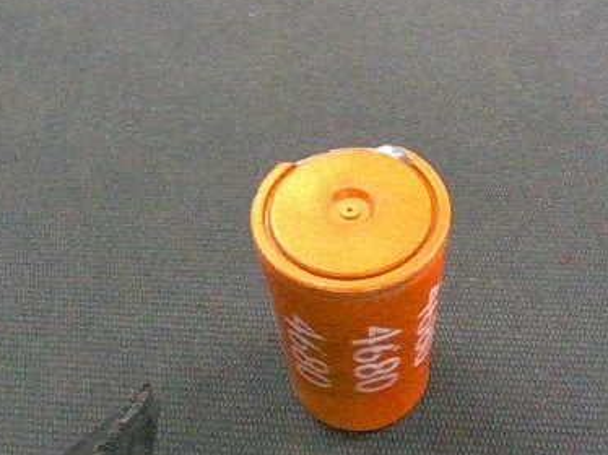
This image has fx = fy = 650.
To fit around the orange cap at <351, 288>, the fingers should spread 4.2 cm.
